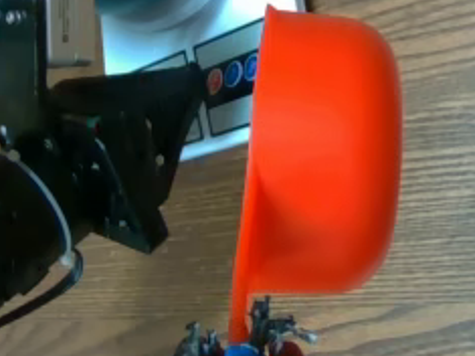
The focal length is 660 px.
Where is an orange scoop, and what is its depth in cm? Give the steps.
Position in the image: (326, 156)
Edge pixels: (248, 176), (397, 193)
Size in the image = √((397 - 248)² + (193 - 176)²) = 150 px
Physical size ≈ 2.7 cm
Depth = focal length · physical size / size in the image = 660 · 2.7 / 150 = 11.9 cm
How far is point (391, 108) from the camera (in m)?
0.118
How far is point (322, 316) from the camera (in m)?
0.351
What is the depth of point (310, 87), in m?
0.114
